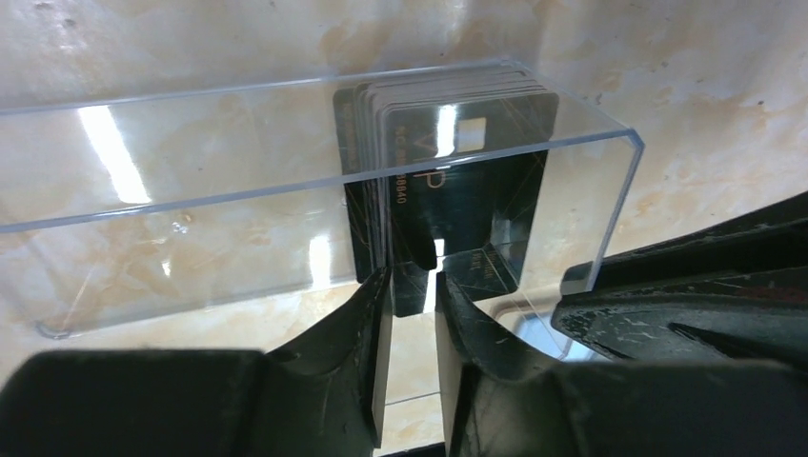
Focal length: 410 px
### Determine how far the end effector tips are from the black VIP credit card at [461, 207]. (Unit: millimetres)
Around 33 mm

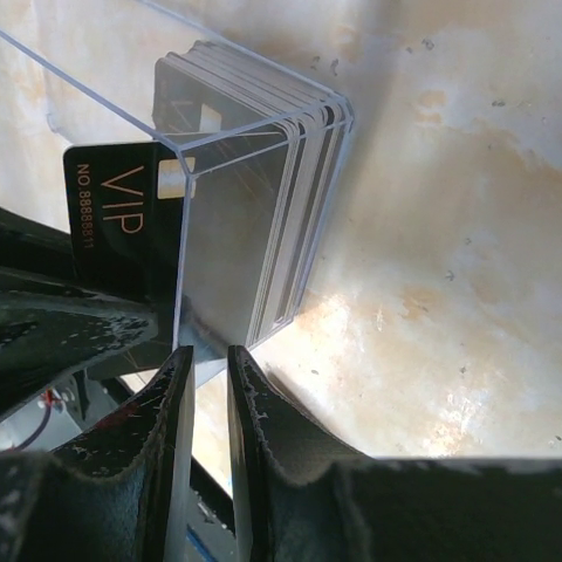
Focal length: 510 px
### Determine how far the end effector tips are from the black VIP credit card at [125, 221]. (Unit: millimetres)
Around 47 mm

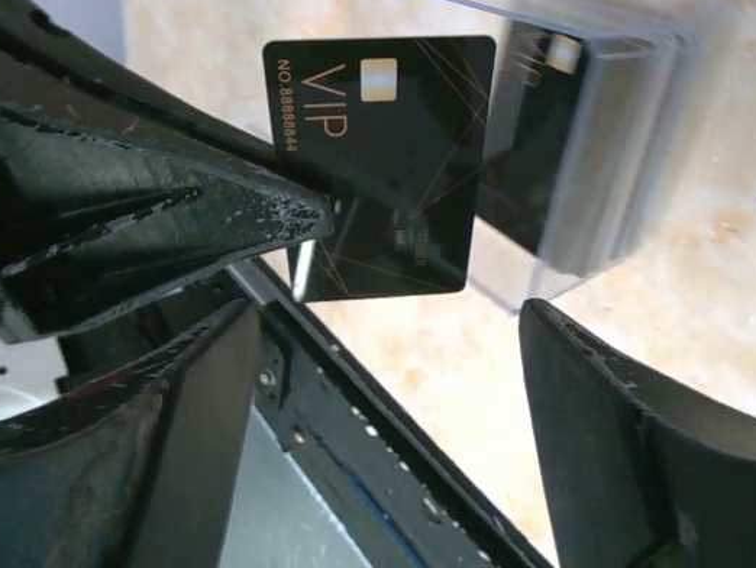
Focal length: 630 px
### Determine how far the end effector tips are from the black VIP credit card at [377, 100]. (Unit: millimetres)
Around 52 mm

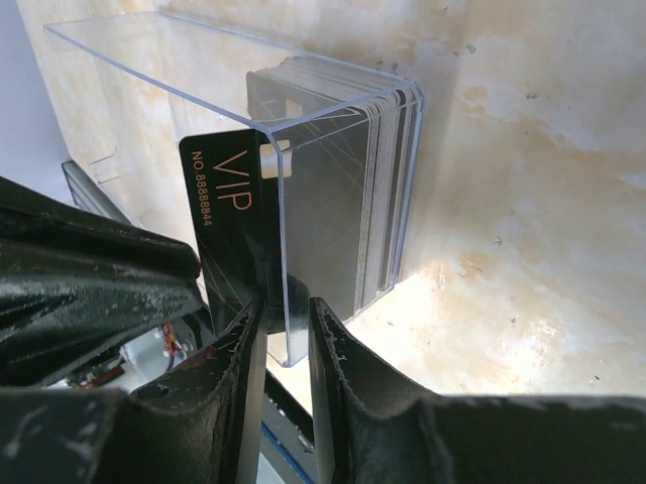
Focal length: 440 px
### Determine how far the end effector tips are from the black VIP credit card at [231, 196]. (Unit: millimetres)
Around 42 mm

